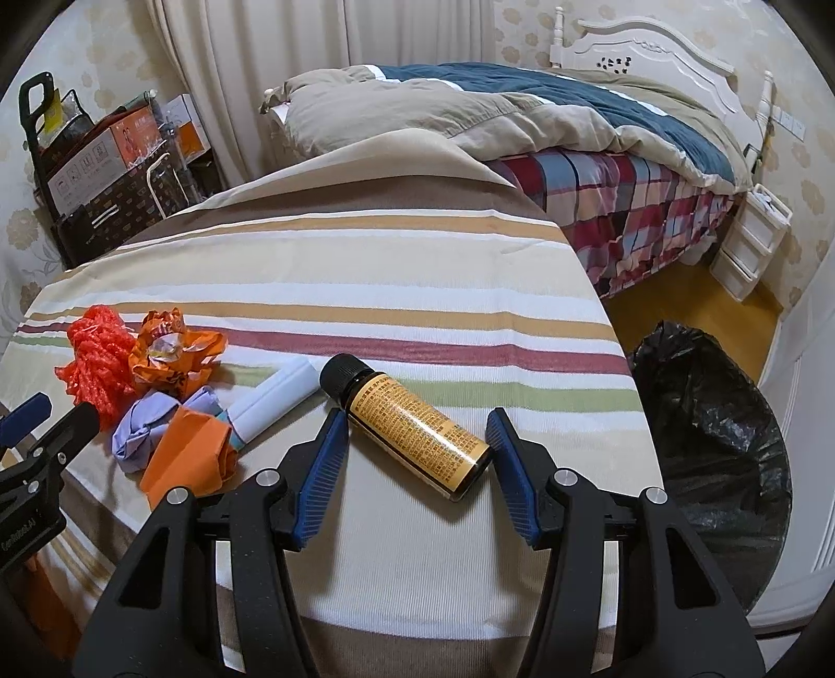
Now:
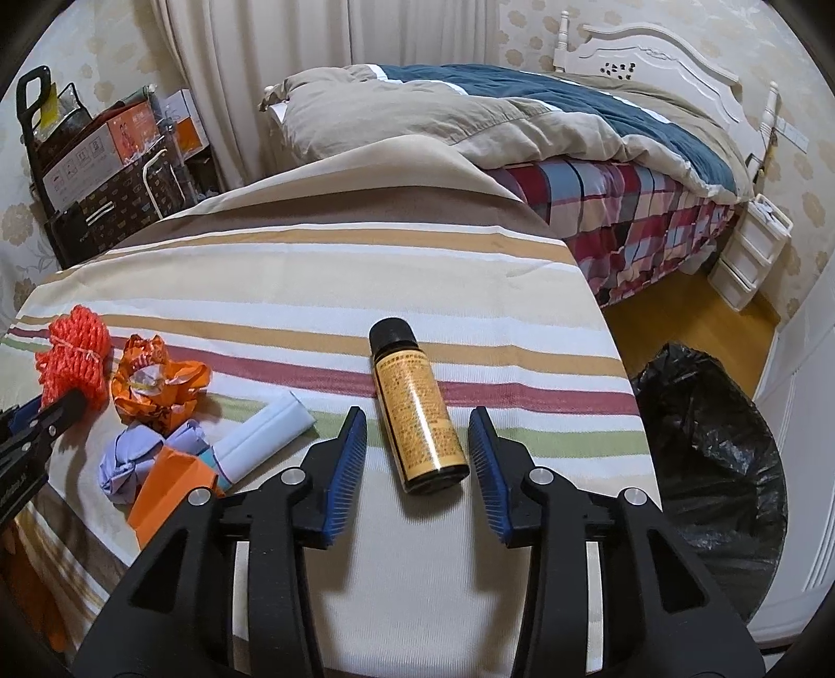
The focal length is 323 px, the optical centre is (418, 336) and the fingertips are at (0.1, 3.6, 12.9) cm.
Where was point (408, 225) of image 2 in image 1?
[409, 211]
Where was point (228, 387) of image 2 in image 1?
[241, 357]
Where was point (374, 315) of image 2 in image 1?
[378, 289]
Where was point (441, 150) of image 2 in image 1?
[438, 142]
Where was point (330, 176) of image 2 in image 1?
[334, 167]
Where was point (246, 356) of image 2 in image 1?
[259, 329]
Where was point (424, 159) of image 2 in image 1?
[422, 150]
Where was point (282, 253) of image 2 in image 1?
[292, 239]
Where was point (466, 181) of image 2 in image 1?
[463, 170]
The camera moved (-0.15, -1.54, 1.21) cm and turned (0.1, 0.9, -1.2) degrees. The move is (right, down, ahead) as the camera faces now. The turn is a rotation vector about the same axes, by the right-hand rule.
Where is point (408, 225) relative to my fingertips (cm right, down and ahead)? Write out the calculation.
Same point in image 1: (409, 211)
Lens distortion: too large to triangulate
Estimated depth ≈ 20.9 cm
Right of the camera ≈ -0.7 cm
Down from the camera ≈ -7.5 cm
Offset = (right, down, depth) - fingertips = (-0.7, -7.5, 20.9) - (0.1, 3.6, 12.9) = (-0.8, -11.1, 8.0) cm
Between the fingers? no
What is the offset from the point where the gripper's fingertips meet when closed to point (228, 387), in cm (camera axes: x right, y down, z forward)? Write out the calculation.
Same point in image 1: (241, 357)
Lens distortion: too large to triangulate
Estimated depth ≈ 13.5 cm
Right of the camera ≈ -9.2 cm
Down from the camera ≈ 2.4 cm
Offset = (right, down, depth) - fingertips = (-9.2, 2.4, 13.5) - (0.1, 3.6, 12.9) = (-9.3, -1.2, 0.6) cm
Between the fingers? no
